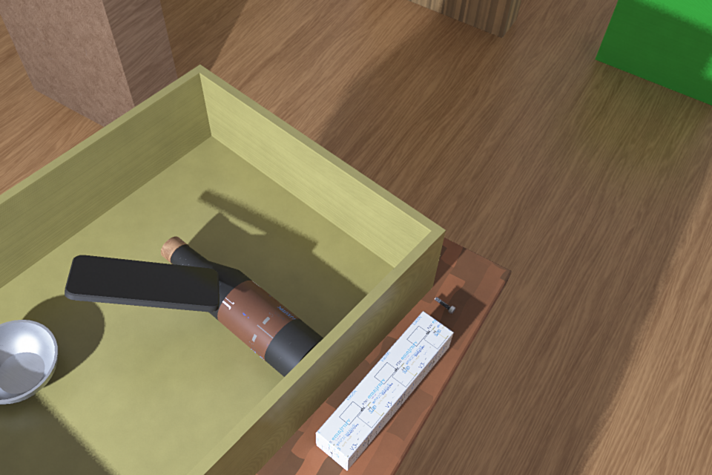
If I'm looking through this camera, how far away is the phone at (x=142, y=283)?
It's roughly 74.1 centimeters from the lens.
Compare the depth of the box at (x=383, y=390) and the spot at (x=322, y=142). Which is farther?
Farther: the spot at (x=322, y=142)
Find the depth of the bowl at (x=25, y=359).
The depth is 79.2 centimeters.
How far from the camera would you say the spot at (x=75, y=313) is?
About 83.2 centimeters from the camera.
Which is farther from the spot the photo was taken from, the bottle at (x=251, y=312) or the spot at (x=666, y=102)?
The spot at (x=666, y=102) is farther.
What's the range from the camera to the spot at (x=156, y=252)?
The depth is 88.6 centimeters.
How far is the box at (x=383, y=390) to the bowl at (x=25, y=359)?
It comes to 40.5 centimeters.
